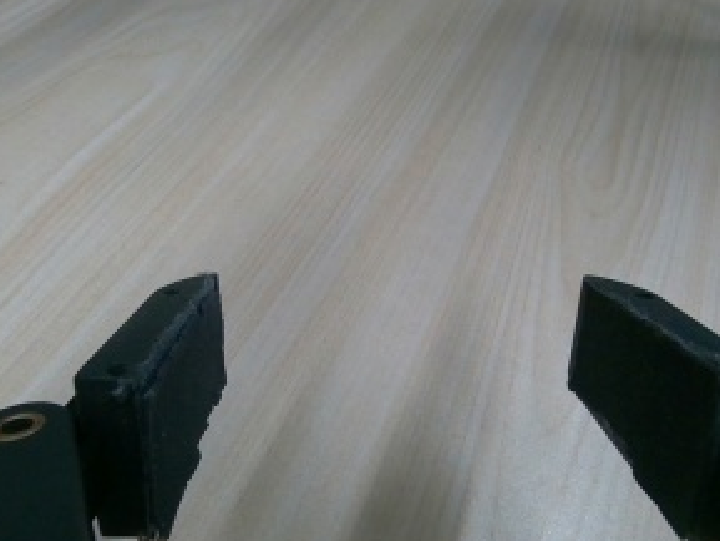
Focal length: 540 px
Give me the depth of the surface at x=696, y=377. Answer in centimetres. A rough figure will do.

7 centimeters

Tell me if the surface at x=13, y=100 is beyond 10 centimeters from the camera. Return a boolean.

true

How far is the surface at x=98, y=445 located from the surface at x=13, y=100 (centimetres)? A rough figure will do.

17 centimeters

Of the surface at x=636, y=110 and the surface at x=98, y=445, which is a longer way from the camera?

the surface at x=636, y=110

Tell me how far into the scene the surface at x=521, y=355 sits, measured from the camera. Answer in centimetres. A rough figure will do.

15 centimeters

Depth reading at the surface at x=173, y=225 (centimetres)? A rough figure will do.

16 centimeters

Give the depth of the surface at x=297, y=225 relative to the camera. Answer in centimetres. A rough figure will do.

17 centimeters

